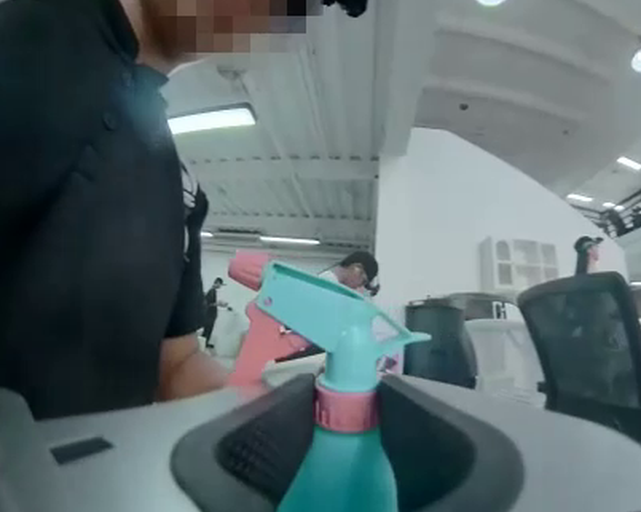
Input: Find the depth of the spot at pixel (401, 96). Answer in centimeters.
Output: Approximately 143.2 centimeters.
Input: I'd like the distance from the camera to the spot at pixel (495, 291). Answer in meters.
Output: Roughly 2.175 meters.
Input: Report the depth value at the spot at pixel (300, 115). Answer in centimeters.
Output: Somewhere near 210.1 centimeters.
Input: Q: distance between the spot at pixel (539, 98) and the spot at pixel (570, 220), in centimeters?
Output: Best guess: 233.2 centimeters.
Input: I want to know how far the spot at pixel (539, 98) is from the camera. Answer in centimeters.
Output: Close to 270.6 centimeters.
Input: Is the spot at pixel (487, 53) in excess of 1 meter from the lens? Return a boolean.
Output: true
